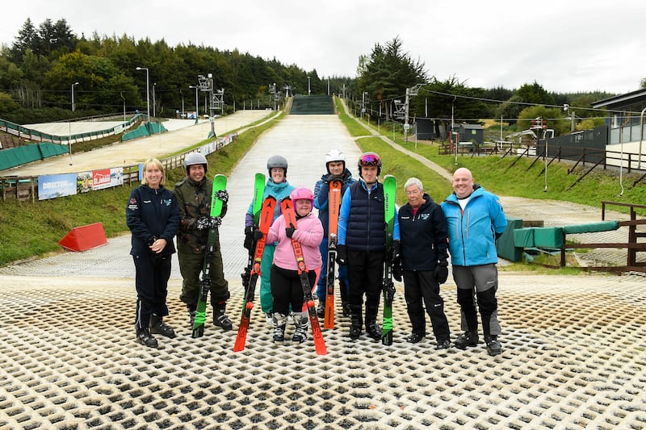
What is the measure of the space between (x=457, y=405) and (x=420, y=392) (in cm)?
32

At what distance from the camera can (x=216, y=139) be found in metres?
40.9

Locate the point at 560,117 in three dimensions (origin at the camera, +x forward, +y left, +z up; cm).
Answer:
(6700, -3237, 1335)

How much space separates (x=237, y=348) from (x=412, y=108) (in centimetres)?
6076

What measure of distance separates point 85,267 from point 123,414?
10.2m

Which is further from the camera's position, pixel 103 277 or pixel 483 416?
pixel 103 277

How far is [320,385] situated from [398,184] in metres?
23.9

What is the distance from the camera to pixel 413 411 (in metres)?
3.58

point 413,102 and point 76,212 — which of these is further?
point 413,102

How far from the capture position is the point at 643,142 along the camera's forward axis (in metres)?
22.8

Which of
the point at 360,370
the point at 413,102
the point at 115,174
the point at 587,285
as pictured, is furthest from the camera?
the point at 413,102

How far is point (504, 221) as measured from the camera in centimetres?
482

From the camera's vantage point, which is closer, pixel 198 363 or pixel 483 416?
pixel 483 416

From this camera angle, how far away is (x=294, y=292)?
5.00m

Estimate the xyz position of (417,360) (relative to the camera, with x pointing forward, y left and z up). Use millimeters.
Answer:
(4566, -876, -1353)

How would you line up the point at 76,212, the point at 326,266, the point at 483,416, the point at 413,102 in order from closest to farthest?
the point at 483,416, the point at 326,266, the point at 76,212, the point at 413,102

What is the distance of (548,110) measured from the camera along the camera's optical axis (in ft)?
226

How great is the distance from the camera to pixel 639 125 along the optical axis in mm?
23031

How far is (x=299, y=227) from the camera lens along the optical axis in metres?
4.94

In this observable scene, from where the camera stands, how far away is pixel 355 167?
3216 centimetres

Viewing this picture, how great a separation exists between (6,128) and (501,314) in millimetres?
43584

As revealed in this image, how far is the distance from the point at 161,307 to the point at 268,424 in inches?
87.3

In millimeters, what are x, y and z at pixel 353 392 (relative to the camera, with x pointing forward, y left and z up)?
(3893, -240, -1410)
